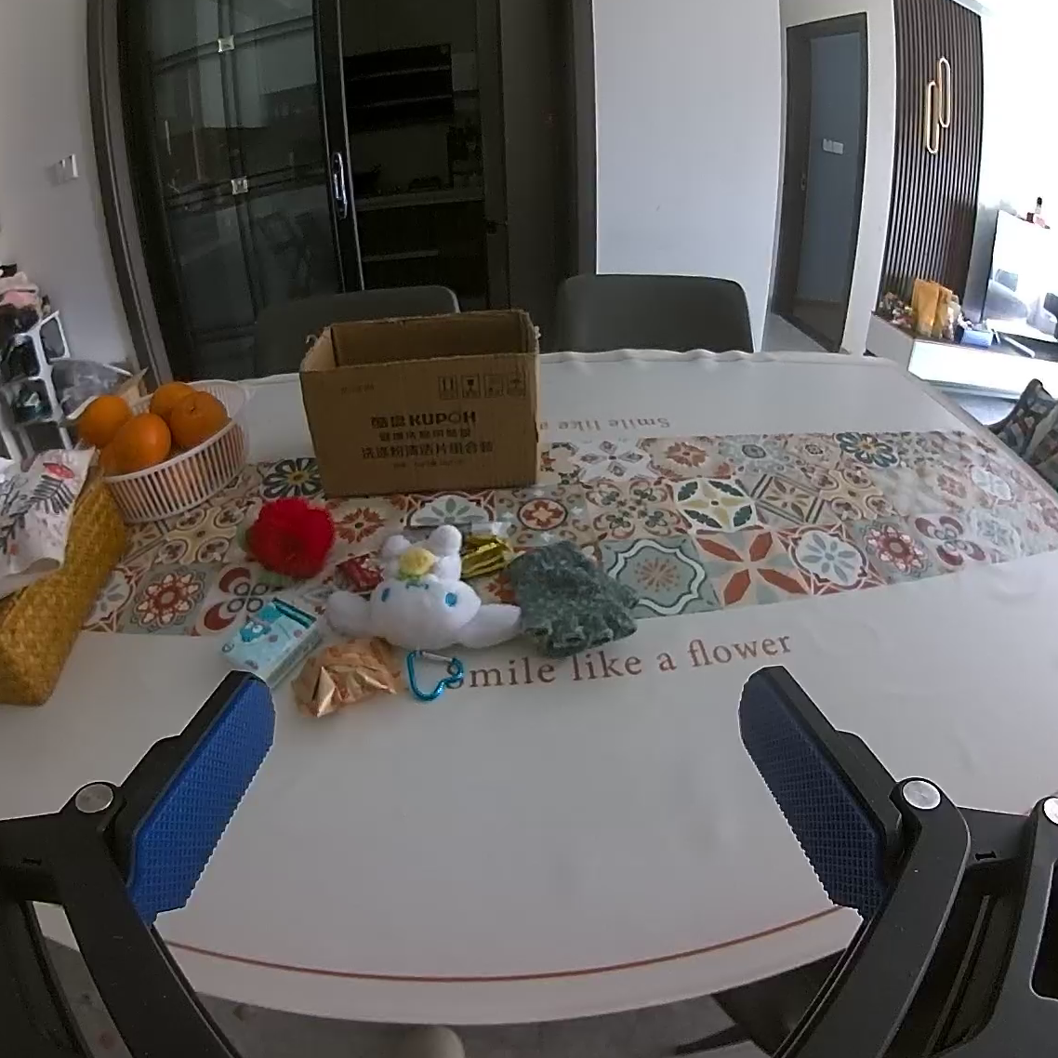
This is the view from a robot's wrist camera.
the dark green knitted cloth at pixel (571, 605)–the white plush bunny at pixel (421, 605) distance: 11cm
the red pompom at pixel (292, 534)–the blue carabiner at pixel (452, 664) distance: 18cm
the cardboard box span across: 23cm
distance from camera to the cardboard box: 54cm
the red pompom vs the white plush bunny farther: the red pompom
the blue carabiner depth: 42cm
